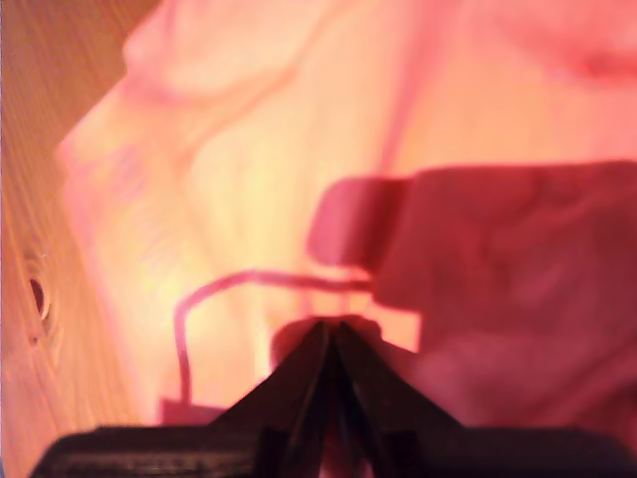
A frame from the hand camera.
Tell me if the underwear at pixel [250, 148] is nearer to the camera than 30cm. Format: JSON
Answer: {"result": true}
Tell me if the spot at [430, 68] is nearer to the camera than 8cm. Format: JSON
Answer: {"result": false}
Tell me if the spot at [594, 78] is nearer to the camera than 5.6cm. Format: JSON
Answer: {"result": false}
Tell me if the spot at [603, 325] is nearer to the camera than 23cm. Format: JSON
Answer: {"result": true}
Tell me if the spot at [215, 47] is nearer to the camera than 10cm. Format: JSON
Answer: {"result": false}
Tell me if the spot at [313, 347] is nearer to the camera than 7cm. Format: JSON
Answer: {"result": false}
